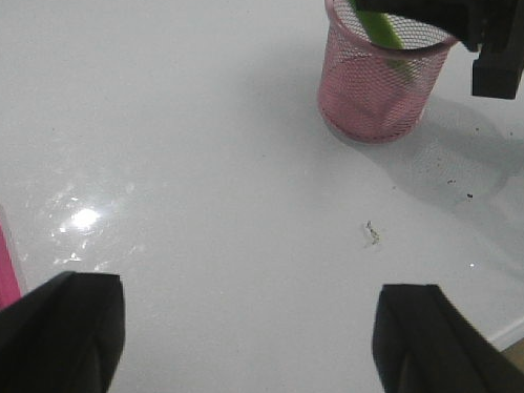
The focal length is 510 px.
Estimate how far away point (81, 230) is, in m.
0.358
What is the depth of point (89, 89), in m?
0.414
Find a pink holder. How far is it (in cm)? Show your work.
Position in the image: (374, 92)
Edges: (325, 51), (427, 98)
Apparent size = sqrt((427 - 325)**2 + (98 - 51)**2) = 112 px
True size ~ 7.8 cm
Distance from the camera = focal length * true size / apparent size = 510 * 7.8 / 112 = 35.5 cm
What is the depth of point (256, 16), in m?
0.447
